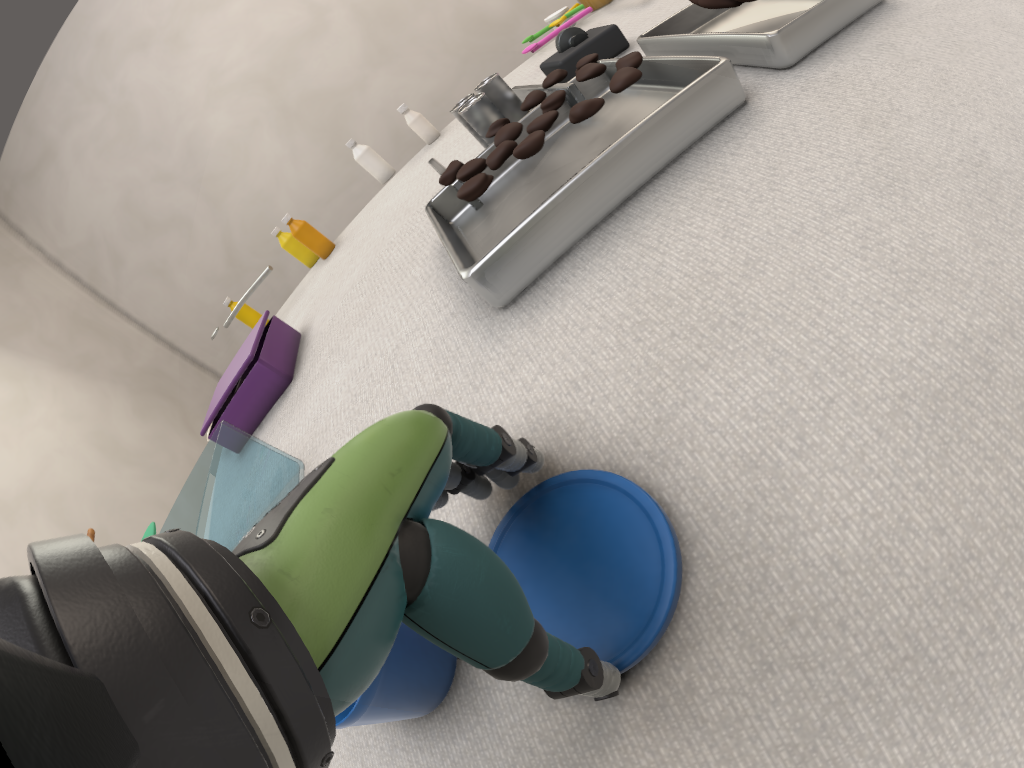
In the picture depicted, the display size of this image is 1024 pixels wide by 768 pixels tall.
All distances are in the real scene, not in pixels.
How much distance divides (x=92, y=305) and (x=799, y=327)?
2781 mm

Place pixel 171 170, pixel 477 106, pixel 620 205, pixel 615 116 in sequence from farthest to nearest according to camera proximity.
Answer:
pixel 171 170, pixel 477 106, pixel 615 116, pixel 620 205

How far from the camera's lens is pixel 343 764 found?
0.193 metres

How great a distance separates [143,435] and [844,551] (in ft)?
7.431

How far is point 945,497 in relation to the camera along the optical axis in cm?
9.4

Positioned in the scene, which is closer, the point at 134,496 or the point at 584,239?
the point at 584,239

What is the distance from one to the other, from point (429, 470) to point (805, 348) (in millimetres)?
171

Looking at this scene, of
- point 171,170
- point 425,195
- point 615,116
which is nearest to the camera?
point 615,116

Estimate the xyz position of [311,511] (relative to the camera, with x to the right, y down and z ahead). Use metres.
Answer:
(-0.044, 0.028, 0.082)

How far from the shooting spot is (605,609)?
0.159 metres

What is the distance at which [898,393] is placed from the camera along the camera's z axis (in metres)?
0.124

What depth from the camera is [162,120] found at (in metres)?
1.225

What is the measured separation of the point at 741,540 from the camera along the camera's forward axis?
14.5 centimetres

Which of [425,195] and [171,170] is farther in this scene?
[171,170]

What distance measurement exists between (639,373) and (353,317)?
471 mm

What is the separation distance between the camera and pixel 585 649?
0.410 ft

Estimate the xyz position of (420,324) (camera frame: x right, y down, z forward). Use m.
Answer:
(-0.092, -0.060, 0.417)

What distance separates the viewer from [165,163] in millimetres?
1354

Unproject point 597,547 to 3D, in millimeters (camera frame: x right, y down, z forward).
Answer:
(38, 73, 177)

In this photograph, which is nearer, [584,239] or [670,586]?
[670,586]

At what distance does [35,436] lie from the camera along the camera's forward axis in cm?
89.6

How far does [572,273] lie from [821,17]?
15.16 inches
